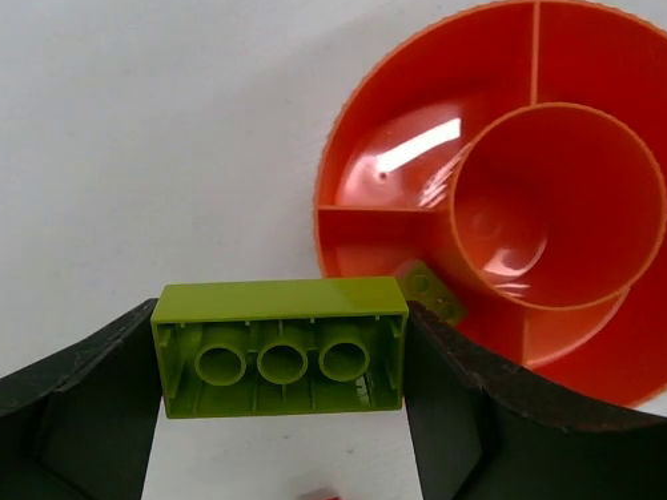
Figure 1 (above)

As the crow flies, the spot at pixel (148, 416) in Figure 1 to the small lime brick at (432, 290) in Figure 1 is 14.0 cm.
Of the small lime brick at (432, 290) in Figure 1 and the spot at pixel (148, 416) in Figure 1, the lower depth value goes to the spot at pixel (148, 416) in Figure 1.
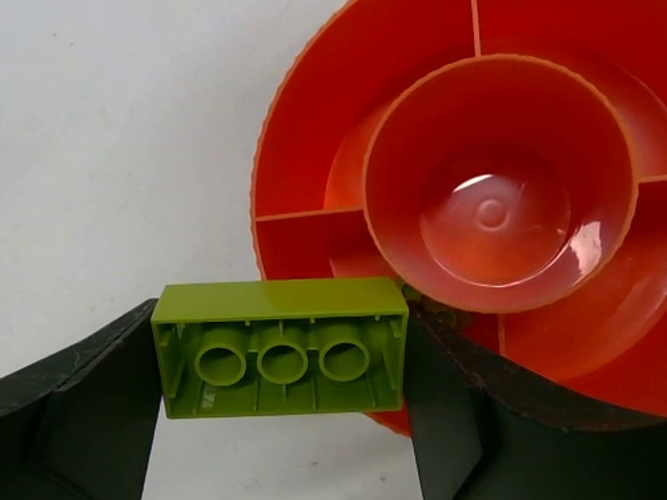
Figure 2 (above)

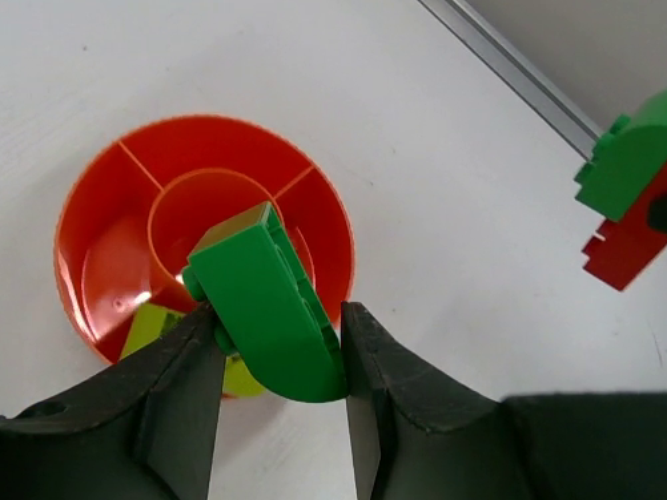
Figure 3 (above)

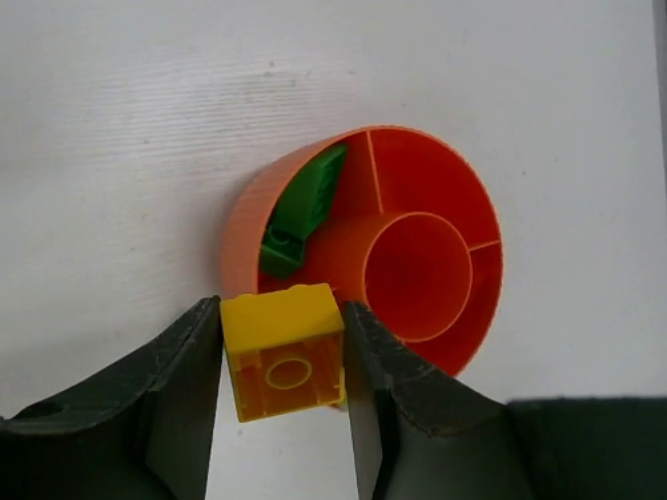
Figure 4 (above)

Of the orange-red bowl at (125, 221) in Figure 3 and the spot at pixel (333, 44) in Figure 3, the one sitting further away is the spot at pixel (333, 44) in Figure 3.
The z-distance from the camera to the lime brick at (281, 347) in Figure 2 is 13.5 cm.
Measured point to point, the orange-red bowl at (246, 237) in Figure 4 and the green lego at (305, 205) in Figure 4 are 3.5 cm apart.
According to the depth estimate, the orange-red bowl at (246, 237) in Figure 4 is 25.3 cm from the camera.
